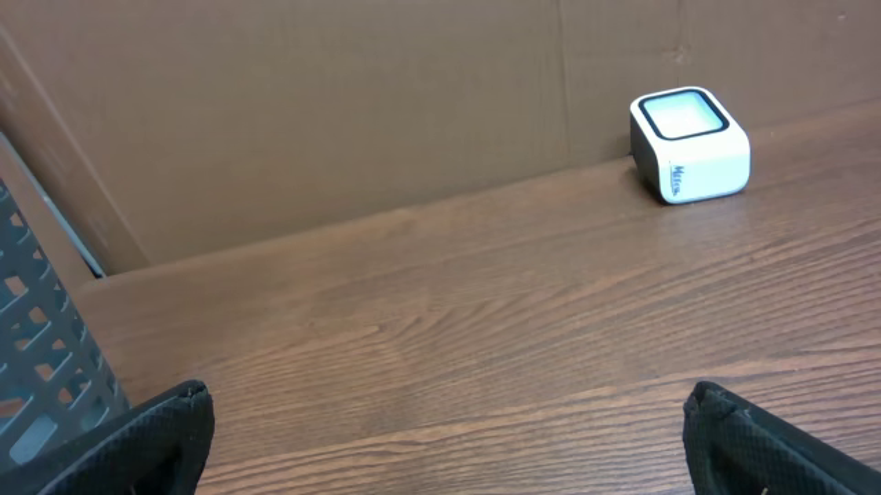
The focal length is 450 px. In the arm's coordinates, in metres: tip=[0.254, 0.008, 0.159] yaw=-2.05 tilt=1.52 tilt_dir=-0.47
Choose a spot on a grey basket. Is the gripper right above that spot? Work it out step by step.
Grey basket: at (62, 396)
Spot straight below the gripper: below the picture
Error right in the picture ≈ -0.228 m
Error up in the picture ≈ 0.105 m
Picture right, in the arm's axes = (cos(yaw), sin(yaw)) = (cos(-2.05), sin(-2.05)) = (-0.461, -0.887)
Picture up, in the arm's axes = (-sin(yaw), cos(yaw)) = (0.887, -0.461)
Move = error right * picture right + error up * picture up = -0.228 * (-0.461, -0.887) + 0.105 * (0.887, -0.461) = (0.198, 0.154) m
Goal = tip + move = (0.254, 0.008) + (0.198, 0.154) = (0.452, 0.162) m
Length of the move = sqrt(0.198^2 + 0.154^2) = 0.251 m
Lined up (within 0.02 m)? 0.251 >= 0.02, so no
